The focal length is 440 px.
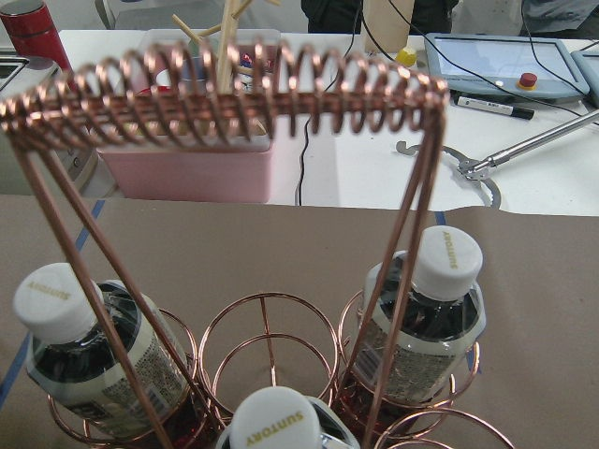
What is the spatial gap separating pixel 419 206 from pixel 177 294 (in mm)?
367

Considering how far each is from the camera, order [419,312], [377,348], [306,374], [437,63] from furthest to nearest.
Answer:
[437,63]
[306,374]
[377,348]
[419,312]

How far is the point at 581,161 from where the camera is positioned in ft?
2.401

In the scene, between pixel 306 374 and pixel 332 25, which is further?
pixel 332 25

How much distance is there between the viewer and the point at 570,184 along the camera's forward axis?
0.693 meters

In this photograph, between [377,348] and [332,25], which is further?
[332,25]

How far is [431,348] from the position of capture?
203mm

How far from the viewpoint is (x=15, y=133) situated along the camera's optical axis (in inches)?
3.44

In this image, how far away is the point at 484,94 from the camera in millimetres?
831

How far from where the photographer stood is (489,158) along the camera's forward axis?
69.8 centimetres

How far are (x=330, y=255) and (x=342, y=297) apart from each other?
0.177 ft

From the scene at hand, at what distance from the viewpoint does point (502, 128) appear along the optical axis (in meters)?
0.793

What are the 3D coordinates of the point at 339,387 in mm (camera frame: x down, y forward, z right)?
(103, 279, 25)

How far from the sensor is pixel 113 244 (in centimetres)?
47.7

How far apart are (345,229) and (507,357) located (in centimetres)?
20.3

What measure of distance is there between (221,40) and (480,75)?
1.702ft

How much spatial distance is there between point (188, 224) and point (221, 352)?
0.548ft

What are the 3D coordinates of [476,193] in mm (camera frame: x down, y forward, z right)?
(-53, 680, 276)

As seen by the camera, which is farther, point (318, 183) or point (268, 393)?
point (318, 183)

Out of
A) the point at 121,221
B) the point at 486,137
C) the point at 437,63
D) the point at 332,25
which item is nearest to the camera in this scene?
the point at 121,221

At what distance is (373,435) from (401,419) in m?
0.058

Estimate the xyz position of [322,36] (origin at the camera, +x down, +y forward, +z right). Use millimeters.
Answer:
(-457, 1045, 54)

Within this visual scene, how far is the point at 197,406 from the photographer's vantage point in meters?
0.278
